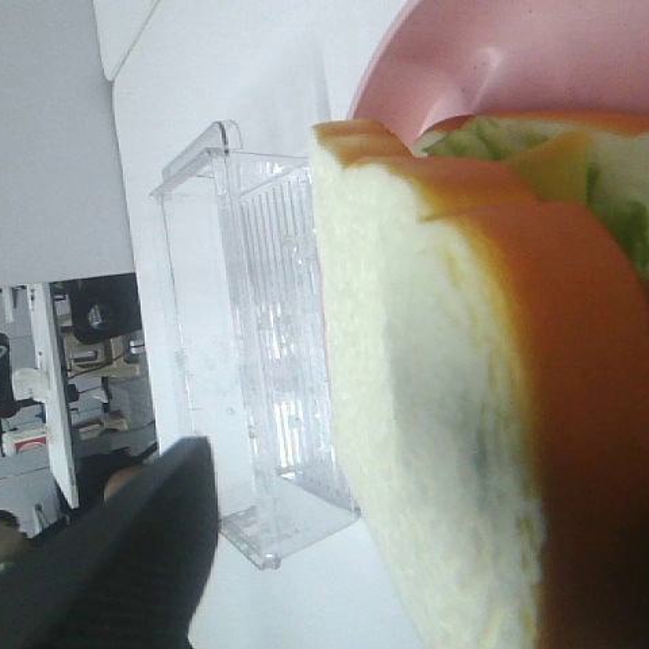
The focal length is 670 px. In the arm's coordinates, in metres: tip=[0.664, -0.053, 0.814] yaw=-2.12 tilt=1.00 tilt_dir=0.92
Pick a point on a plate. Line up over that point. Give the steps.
Plate: pixel (452, 57)
Going straight down, the gripper lands at: (432, 461)
Offset right in the picture ≈ -0.074 m, ignoring height (the point only appears right of the landing spot because of the viewpoint)
Offset up in the picture ≈ 0.077 m
Picture right, in the arm's axes = (cos(yaw), sin(yaw)) = (cos(-2.12), sin(-2.12)) = (-0.522, -0.853)
Picture up, in the arm's axes = (-sin(yaw), cos(yaw)) = (0.853, -0.522)
Move = offset right × picture right + offset up × picture up = -0.074 × (-0.522, -0.853) + 0.077 × (0.853, -0.522) = (0.104, 0.023) m
Target = tip + move = (0.664, -0.053) + (0.104, 0.023) = (0.768, -0.030) m
Distance to move = √(0.104² + 0.023²) = 0.107 m
Lined up before the move (within 0.02 m)? 0.107 ≥ 0.02, so no
